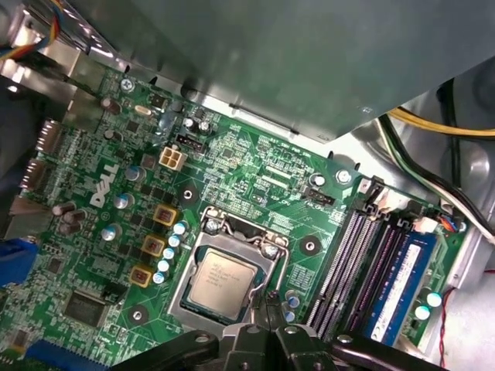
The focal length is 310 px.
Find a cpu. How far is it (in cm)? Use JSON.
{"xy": [223, 279], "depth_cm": 16.9}
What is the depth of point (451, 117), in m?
0.181
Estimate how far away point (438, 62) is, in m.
0.066
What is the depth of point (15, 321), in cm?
17.4
